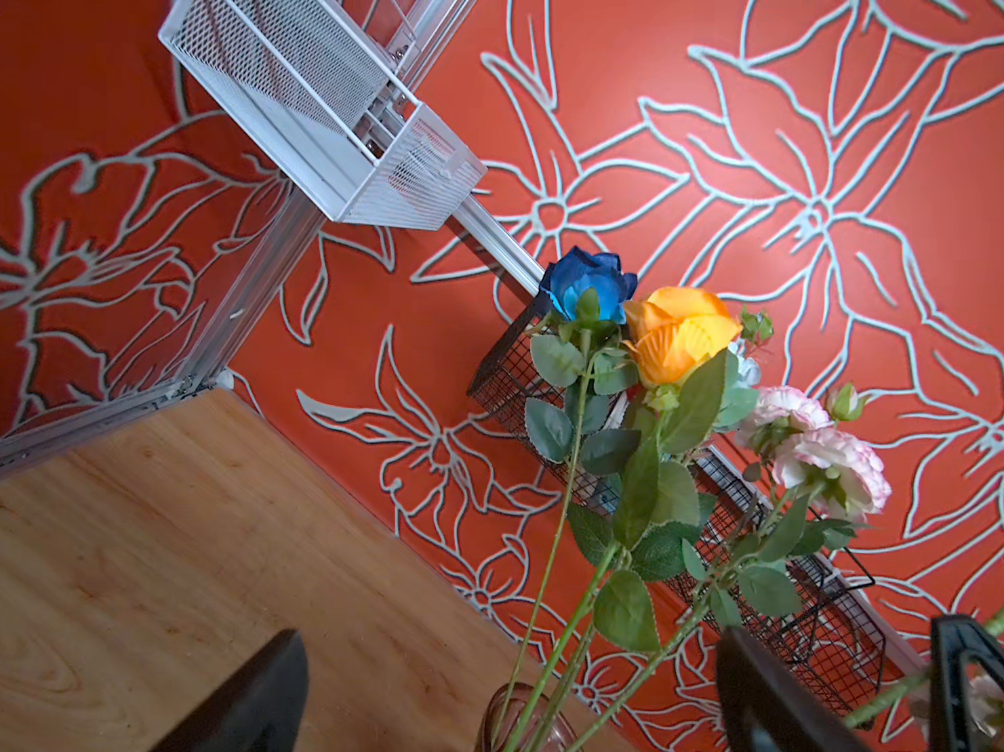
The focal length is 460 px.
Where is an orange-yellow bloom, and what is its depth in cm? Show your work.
Pixel: (685, 326)
Edges: (630, 352), (726, 308)
Size in pixels = sqrt((726 - 630)^2 + (352 - 308)^2) = 106 px
Real size ≈ 6.6 cm
Distance from the camera = focal length * real size / size in pixels = 460 * 6.6 / 106 = 28.6 cm
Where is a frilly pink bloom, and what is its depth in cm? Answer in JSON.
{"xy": [830, 450], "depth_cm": 34.7}
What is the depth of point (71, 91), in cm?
27.2
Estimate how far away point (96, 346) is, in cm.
45.1
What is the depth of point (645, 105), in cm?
51.3
